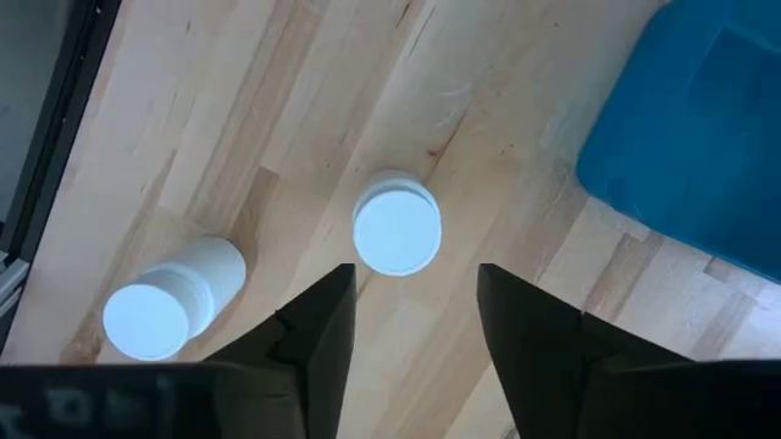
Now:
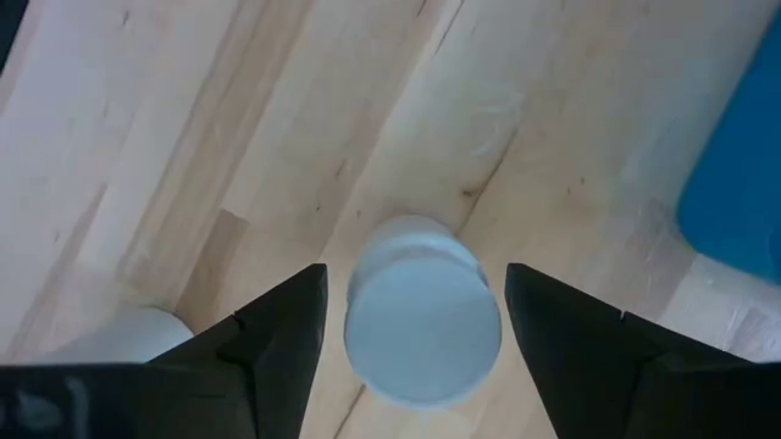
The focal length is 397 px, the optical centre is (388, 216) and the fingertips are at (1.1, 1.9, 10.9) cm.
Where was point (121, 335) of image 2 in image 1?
[189, 256]
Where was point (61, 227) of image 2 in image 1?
[145, 181]
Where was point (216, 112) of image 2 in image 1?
[254, 98]
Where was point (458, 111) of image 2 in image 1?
[426, 96]
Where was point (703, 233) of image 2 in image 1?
[594, 181]
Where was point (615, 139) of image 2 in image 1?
[534, 116]
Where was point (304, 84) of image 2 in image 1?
[317, 77]
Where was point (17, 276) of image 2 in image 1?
[115, 216]
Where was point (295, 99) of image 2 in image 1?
[311, 88]
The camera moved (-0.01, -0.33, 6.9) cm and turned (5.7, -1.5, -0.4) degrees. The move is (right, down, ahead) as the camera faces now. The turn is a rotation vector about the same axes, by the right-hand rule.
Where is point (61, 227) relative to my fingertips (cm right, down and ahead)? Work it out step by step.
In image 1: (145, 181)
Lens distortion: small
Corrected for the turn = (145, 181) rotated by (-5.7, 1.5, 0.4) degrees = (160, 219)
Parallax in x = 160 - 61 = 99 px
Pixels from centre = 160 - 388 = -228 px
Depth = (focal length * move right - pixels from centre * move ahead) / parallax = (397 * (-0.01) - (-228) * 6.9) / 99 = (-3.97 - (-1573.2)) / 99 = 1569.23 / 99 = 15.9 cm
Right of the camera ≈ -13.3 cm
Down from the camera ≈ 0.5 cm
Offset = (right, down, depth) - fingertips = (-13.3, 0.5, 15.9) - (1.1, 1.9, 10.9) = (-14.4, -1.4, 5.0) cm
Is that point where the fingertips would close? no
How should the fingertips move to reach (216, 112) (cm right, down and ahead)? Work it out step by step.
In image 1: (254, 98)
Lens distortion: small
Corrected for the turn = (254, 98) rotated by (-5.7, 1.5, 0.4) degrees = (269, 140)
Parallax in x = 269 - 216 = 53 px
Pixels from centre = 269 - 388 = -119 px
Depth = (focal length * move right - pixels from centre * move ahead) / parallax = (397 * (-0.01) - (-119) * 6.9) / 53 = (-3.97 - (-821.1)) / 53 = 817.13 / 53 = 15.4 cm
Right of the camera = (x - centre x) * depth / focal length = (216 - 388) * 15.4 / 397 = -6.7 cm
Down from the camera = (y - centre y) * depth / focal length = (112 - 216) * 15.4 / 397 = -4.0 cm
Offset = (right, down, depth) - fingertips = (-6.7, -4.0, 15.4) - (1.1, 1.9, 10.9) = (-7.8, -5.9, 4.5) cm
Is that point where the fingertips would close? no
